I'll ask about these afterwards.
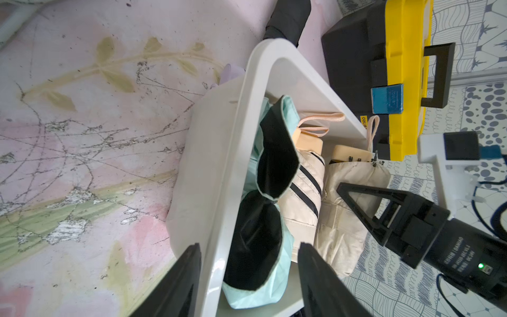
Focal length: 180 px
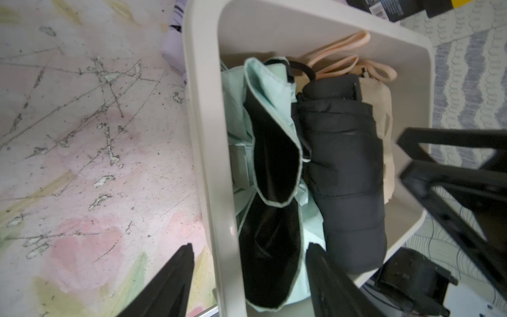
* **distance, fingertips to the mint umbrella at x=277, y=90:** 82 millimetres
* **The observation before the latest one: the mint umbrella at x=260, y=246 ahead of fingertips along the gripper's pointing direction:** 30 millimetres
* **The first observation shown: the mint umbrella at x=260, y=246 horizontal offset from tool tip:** Right: 8 millimetres
